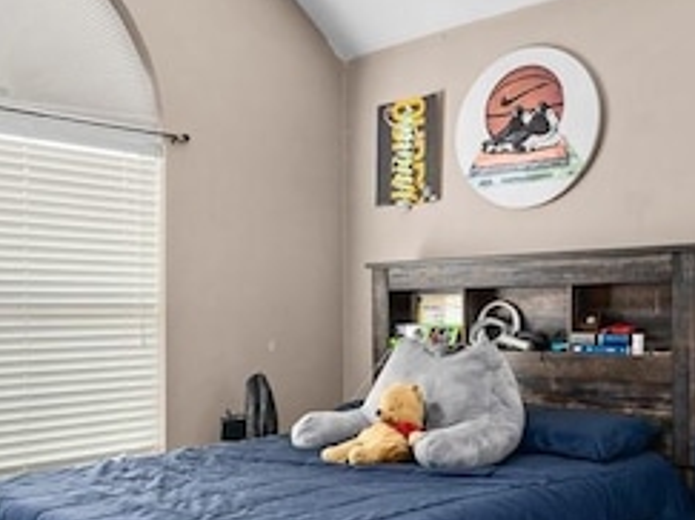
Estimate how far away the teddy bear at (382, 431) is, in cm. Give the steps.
Opposite edges: (334, 463), (415, 384)
Physical size ≈ 40.7 cm
Size in pixels = √((415 − 334)² + (463 − 384)²) = 113 px
Focal length ≈ 850 px
Distance from the camera = focal length × physical size ÷ size in pixels = 850 × 40.7 ÷ 113 = 306.2 cm
